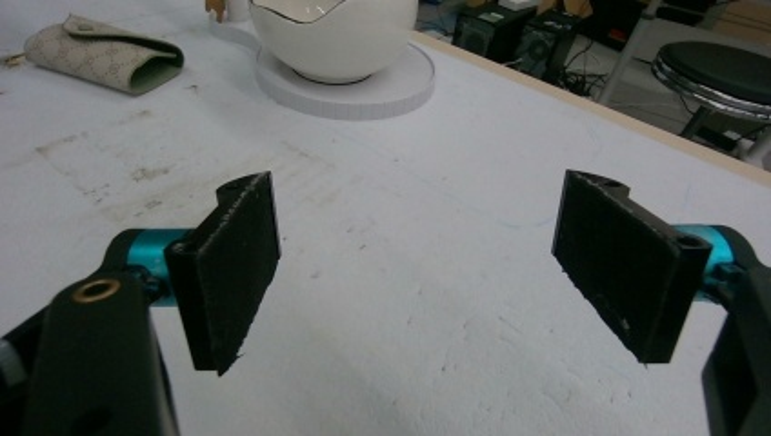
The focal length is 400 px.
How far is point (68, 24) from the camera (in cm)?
32.1
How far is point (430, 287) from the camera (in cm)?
21.0
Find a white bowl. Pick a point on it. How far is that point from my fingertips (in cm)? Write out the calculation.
Where the fingertips would meet: at (416, 240), depth ≈ 11.2 cm
White bowl: at (339, 39), depth ≈ 28.1 cm
Ahead = object depth − fingertip depth = 28.1 − 11.2 = 16.9 cm
Right of the fingertips ≈ -4.2 cm
Down from the fingertips ≈ -13.4 cm
Distance = √(ahead² + right² + down²) = √(16.9² + (-4.2)² + (-13.4)²) = 22.0 cm
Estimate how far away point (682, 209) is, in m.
0.281
